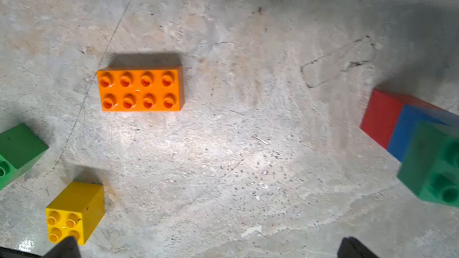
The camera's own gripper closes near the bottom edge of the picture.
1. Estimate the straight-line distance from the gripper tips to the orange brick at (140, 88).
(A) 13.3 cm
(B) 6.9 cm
(A)
